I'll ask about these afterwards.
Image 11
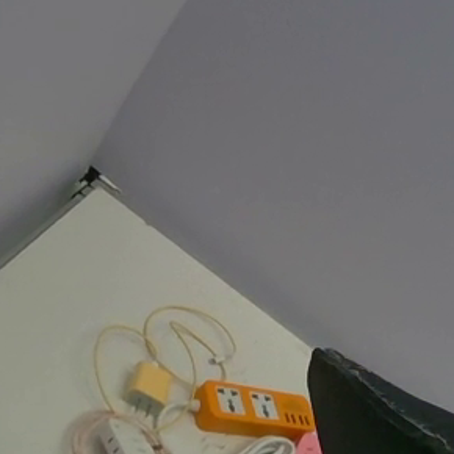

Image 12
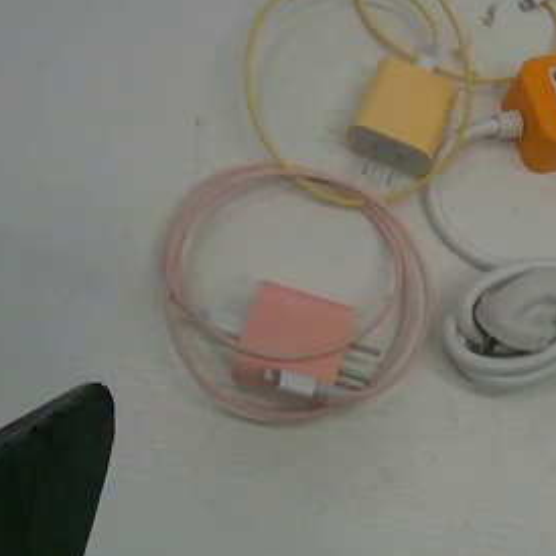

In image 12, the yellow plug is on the right.
